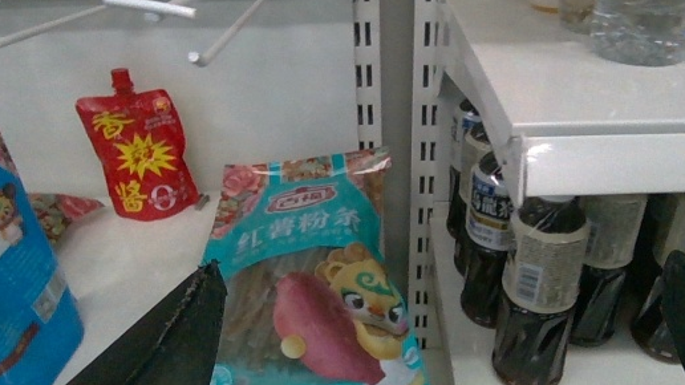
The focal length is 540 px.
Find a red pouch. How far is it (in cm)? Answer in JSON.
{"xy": [134, 154], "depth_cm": 57.8}
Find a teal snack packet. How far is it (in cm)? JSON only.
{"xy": [312, 340], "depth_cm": 39.6}
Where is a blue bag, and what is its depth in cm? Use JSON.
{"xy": [1, 287], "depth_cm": 38.7}
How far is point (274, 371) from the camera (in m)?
0.38
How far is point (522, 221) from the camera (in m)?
0.40
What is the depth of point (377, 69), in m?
0.62
